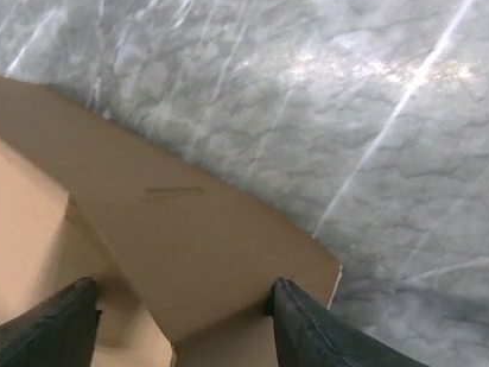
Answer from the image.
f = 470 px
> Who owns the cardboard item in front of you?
I can't tell who owns it from the photo.
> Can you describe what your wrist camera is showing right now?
I see a brown cardboard box, open and cut off by the left and bottom edges of the view, with a flap angled across it. It rests on a mottled grey surface with pale streaks. Two dark, blurry gripper fingers reach in from the bottom, close to the cardboard.
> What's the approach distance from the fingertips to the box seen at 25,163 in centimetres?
4 centimetres
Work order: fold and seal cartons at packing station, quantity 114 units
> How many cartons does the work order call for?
114 units
